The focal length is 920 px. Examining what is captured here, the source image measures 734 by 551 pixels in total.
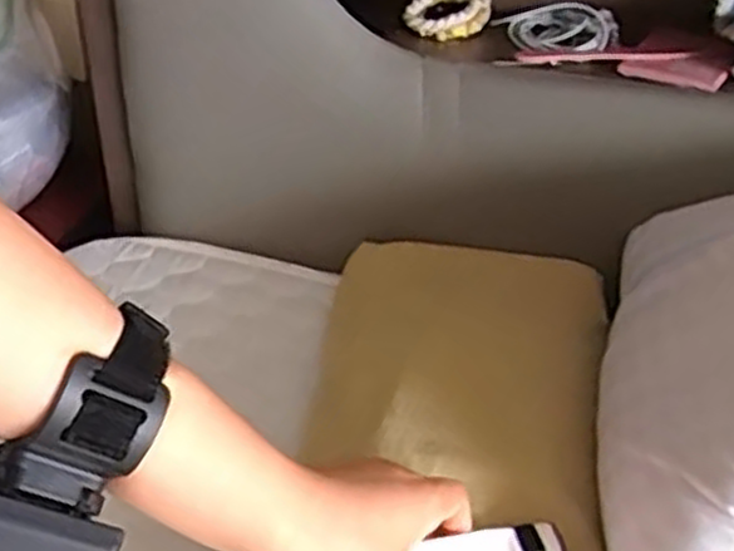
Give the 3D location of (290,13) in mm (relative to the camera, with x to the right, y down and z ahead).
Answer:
(-49, -170, 599)

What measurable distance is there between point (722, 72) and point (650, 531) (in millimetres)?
335

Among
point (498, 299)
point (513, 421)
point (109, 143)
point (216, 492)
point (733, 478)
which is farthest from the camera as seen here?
point (109, 143)

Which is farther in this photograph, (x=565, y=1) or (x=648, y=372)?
(x=565, y=1)

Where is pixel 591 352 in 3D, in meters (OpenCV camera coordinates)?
(0.147, 0.050, 0.601)

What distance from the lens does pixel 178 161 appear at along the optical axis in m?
0.667

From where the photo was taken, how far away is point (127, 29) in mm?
633

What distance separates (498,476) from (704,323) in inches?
5.17

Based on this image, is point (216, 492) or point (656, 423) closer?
point (216, 492)

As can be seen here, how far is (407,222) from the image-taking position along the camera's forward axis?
0.665m

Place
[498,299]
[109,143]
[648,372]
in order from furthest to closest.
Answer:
1. [109,143]
2. [498,299]
3. [648,372]

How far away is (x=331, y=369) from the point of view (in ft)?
1.754

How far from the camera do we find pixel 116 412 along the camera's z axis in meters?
0.303

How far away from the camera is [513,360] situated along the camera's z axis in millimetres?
575

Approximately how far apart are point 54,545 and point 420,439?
22.8 cm

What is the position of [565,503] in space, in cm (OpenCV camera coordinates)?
(10.4, 12.0, 48.2)

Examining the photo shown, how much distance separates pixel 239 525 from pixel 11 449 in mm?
85

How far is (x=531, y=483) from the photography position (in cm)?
48.5

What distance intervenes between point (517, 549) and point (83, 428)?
9.70 inches

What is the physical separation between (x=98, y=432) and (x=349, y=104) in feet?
1.167

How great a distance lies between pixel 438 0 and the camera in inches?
26.18

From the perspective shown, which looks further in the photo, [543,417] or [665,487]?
[543,417]

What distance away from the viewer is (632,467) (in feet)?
1.442
